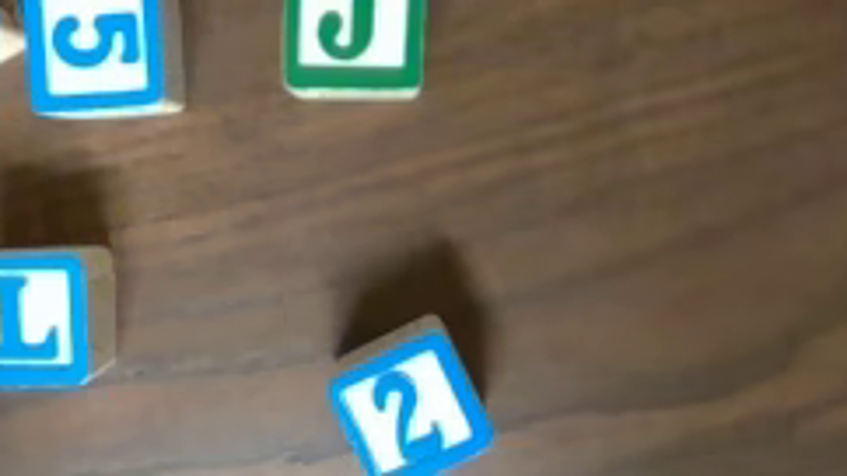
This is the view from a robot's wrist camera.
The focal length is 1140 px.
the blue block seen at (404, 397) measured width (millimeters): 30
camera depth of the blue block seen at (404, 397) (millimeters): 258
